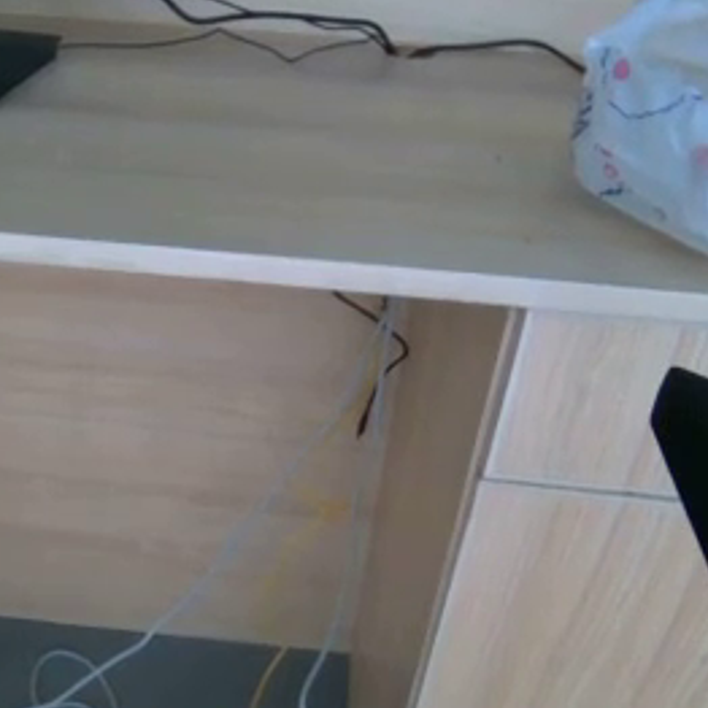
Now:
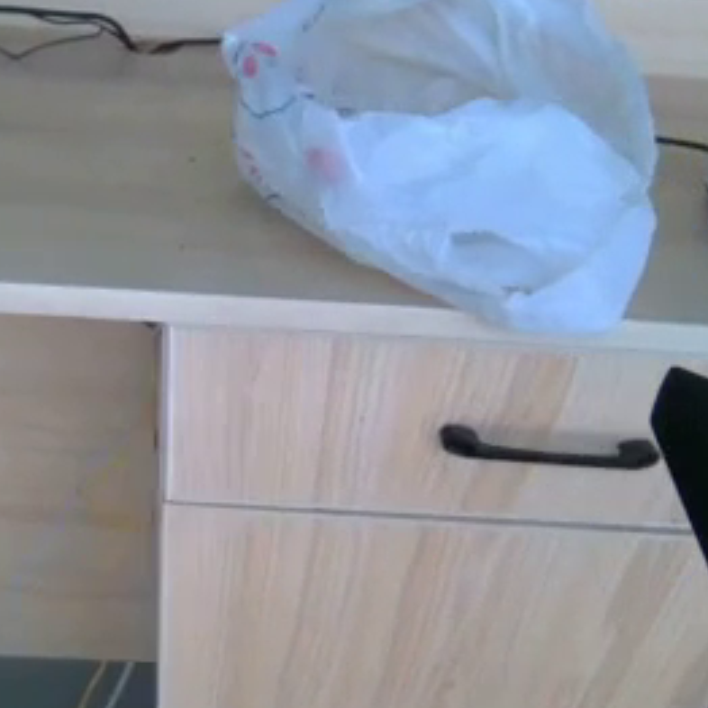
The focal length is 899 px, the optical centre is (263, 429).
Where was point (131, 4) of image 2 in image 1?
[389, 11]
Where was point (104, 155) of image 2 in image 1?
[415, 152]
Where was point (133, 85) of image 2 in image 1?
[400, 87]
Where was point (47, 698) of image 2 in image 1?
[223, 678]
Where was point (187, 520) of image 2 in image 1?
[499, 497]
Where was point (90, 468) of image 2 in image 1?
[288, 457]
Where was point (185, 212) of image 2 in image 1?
[515, 206]
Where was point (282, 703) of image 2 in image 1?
[546, 683]
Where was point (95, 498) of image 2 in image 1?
[289, 486]
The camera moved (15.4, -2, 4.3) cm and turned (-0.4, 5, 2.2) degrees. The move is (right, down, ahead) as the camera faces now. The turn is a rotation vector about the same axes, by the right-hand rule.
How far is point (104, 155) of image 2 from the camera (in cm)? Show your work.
Match in image 1: (415, 152)
Lens distortion: small
With the camera's turn undone = (415, 152) rotated by (0.4, -5, -2.2) degrees = (325, 144)
Disparity in x = 325 - 104 = 221 px
Pixels from centre = 325 - 263 = 62 px
Depth = (focal length * move right - pixels from centre * move ahead) / disparity = (899 * 15.4 - 62 * 4.3) / 221 = (13844.6 - 266.6) / 221 = 13578 / 221 = 61.4 cm
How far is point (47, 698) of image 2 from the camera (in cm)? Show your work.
Match in image 1: (223, 678)
Lens distortion: small
With the camera's turn undone = (223, 678) rotated by (0.4, -5, -2.2) degrees = (154, 676)
Disparity in x = 154 - 47 = 107 px
Pixels from centre = 154 - 263 = -109 px
Depth = (focal length * move right - pixels from centre * move ahead) / disparity = (899 * 15.4 - (-109) * 4.3) / 107 = (13844.6 - (-468.7)) / 107 = 14313.3 / 107 = 133.8 cm
